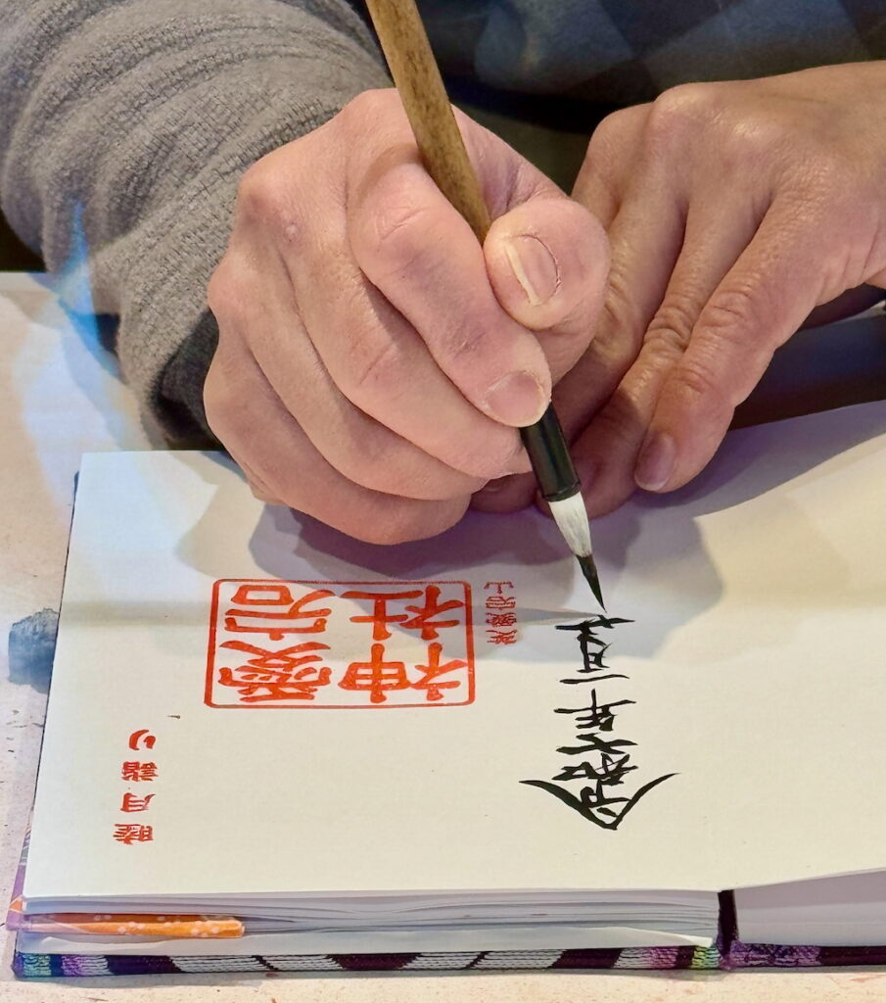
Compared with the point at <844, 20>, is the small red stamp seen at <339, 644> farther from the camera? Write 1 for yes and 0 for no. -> 0
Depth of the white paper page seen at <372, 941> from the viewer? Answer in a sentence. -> It's 0.282 metres away.
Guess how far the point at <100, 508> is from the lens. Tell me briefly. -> Estimated at 0.356 metres.
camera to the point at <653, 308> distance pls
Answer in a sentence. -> It's 0.365 metres away.
